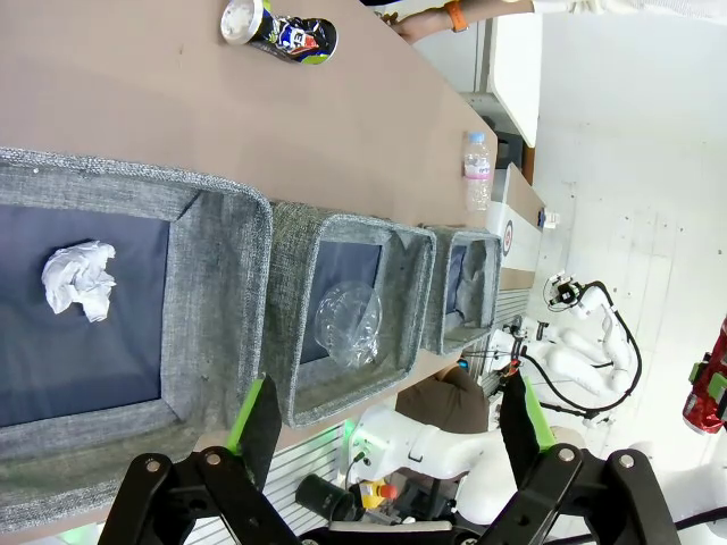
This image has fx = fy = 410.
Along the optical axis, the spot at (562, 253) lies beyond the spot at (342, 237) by 273.7 cm.
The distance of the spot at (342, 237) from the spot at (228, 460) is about 43.3 cm.
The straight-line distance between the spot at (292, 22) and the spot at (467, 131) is 56.4 cm.
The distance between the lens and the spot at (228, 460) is 9.3 cm.
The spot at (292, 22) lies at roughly 32.9 cm from the camera.
